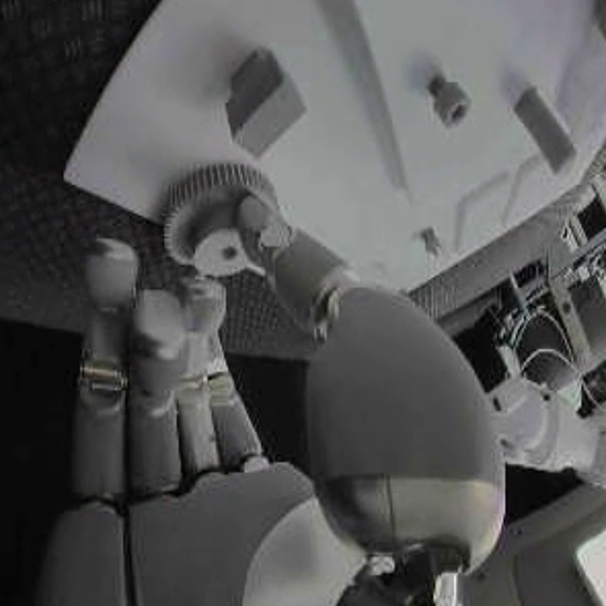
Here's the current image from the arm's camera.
[request] depth of the small grey gear located at x=212, y=208
I need it in centimeters. Reply in plain English.
[reply] The scene depth at the small grey gear located at x=212, y=208 is 12.2 cm.
[request] Find the depth of the peg located at x=446, y=95. I need it in centimeters. Reply in plain English.
[reply] In this image, the depth of the peg located at x=446, y=95 is roughly 8.8 cm.
[request] Is pixel x=150, y=243 further back in the scene than the small block located at x=261, y=99? (Y/N)
[reply] Y
[request] Would you say pixel x=352, y=109 or pixel x=150, y=109 is farther from the camera? Reply in plain English.
[reply] Between pixel x=352, y=109 and pixel x=150, y=109, the more distant from the lens is pixel x=352, y=109.
[request] Let me know the depth of pixel x=469, y=35. I need it in centimeters. Reply in plain English.
[reply] From where the picture was taken, pixel x=469, y=35 is about 7.8 cm away.
